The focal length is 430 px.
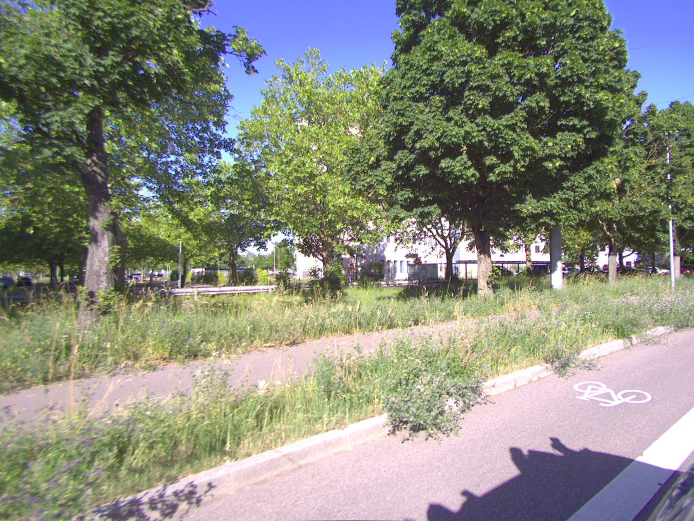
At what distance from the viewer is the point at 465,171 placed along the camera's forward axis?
37.4 ft

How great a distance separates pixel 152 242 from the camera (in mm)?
49832

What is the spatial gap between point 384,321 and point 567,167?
7.63 metres

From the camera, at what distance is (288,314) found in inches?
334

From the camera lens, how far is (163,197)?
19.5 m

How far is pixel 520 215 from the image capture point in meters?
13.1

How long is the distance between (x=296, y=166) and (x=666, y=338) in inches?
692

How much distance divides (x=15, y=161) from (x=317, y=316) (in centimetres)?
1319

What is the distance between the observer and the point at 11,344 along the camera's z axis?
19.4 ft

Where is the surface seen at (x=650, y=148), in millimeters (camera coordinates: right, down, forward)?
(14123, -5005, 19696)

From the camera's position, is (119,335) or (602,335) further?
(602,335)

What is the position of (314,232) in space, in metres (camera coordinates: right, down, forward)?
(-3.45, -2.80, 45.54)

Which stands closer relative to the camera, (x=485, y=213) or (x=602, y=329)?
(x=602, y=329)

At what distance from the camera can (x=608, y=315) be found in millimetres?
8273

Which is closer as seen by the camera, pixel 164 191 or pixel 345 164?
pixel 345 164

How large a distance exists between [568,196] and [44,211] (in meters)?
17.8

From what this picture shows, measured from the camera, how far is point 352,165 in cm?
1432

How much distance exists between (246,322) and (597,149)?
11.9m

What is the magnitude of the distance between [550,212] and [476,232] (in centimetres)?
307

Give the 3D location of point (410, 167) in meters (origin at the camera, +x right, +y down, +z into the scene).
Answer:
(1.94, -2.70, 12.98)

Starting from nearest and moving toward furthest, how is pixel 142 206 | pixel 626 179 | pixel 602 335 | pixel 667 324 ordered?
pixel 602 335 → pixel 667 324 → pixel 626 179 → pixel 142 206

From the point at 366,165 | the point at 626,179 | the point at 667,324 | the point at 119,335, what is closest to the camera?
the point at 119,335

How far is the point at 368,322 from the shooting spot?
945 centimetres
